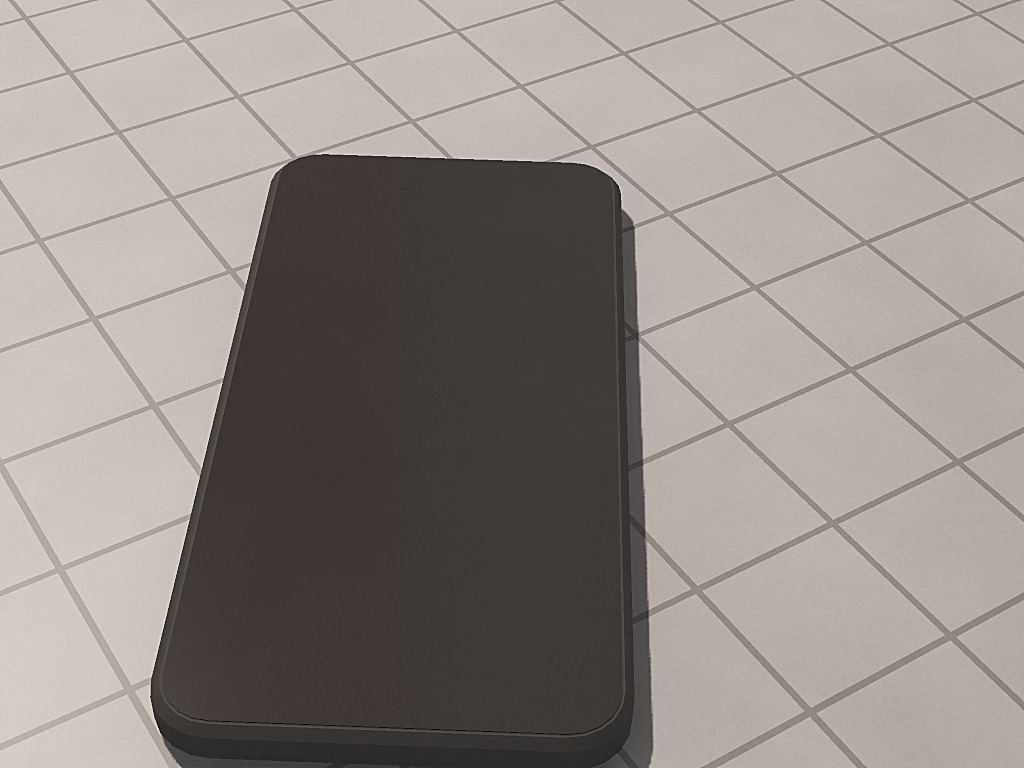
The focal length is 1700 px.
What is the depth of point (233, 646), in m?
0.264
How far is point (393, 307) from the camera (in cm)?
32.7
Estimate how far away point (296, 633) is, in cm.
26.6
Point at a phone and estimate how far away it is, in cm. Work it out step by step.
Location: (415, 479)
Endpoints: (205, 454), (627, 469)
Span in pixels = sqrt((627 - 205)^2 + (469 - 454)^2) = 422 px
Physical span: about 7.4 cm
Depth = focal length * physical span / span in pixels = 1700 * 7.4 / 422 = 29.8 cm
